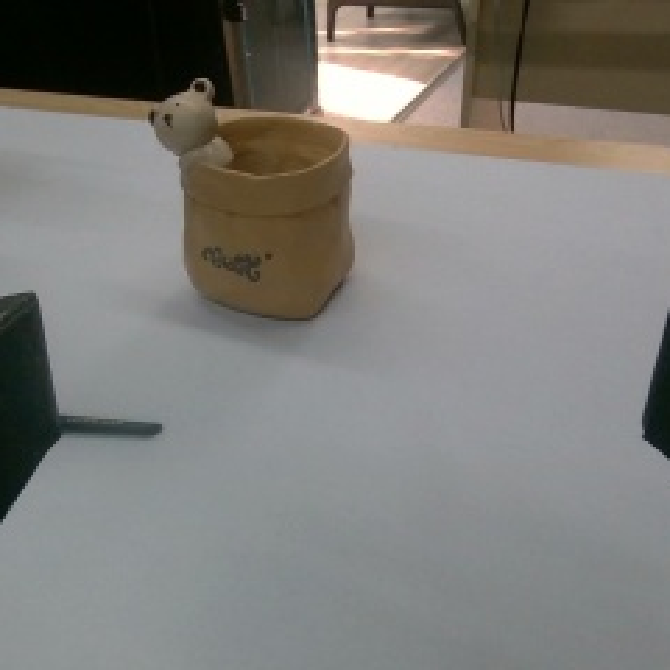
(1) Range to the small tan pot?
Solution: 26.8 centimetres or so.
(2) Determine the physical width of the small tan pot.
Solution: Probably around 7.6 centimetres.
